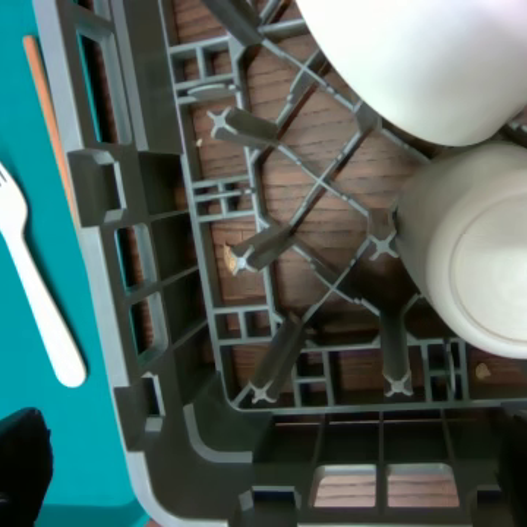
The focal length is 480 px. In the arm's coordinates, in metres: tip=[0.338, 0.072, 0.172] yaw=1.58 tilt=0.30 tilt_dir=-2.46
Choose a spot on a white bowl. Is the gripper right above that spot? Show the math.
White bowl: pixel (517, 242)
Going straight down, the gripper lands at: (333, 275)
Gap right in the image ≈ 0.058 m
Gap up in the image ≈ 0.032 m
Image right, in the arm's axes = (cos(yaw), sin(yaw)) = (cos(1.58), sin(1.58)) = (-0.009, 1.000)
Image up, in the arm's axes = (-sin(yaw), cos(yaw)) = (-1.000, -0.009)
Move = gap right * image right + gap up * image up = 0.058 * (-0.009, 1.000) + 0.032 * (-1.000, -0.009) = (-0.033, 0.058) m
New position = tip + move = (0.338, 0.072) + (-0.033, 0.058) = (0.305, 0.130) m
Length of the move = sqrt((-0.033)^2 + 0.058^2) = 0.067 m
Lined up (within 0.02 m)? 0.067 >= 0.02, so no
